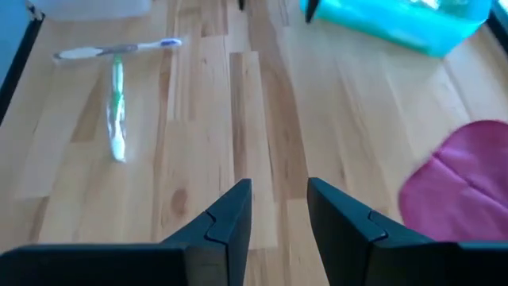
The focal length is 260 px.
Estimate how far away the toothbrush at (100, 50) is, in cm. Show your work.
Physical size ≈ 20.0 cm
Edge pixels: (53, 56), (181, 42)
Apparent size = √((181 - 53)² + (56 - 42)²) = 129 px
Distance from the camera = focal length × physical size / apparent size = 260 × 20.0 / 129 = 40.3 cm
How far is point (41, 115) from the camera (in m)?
0.35
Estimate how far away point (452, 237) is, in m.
0.27
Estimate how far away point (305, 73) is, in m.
0.37
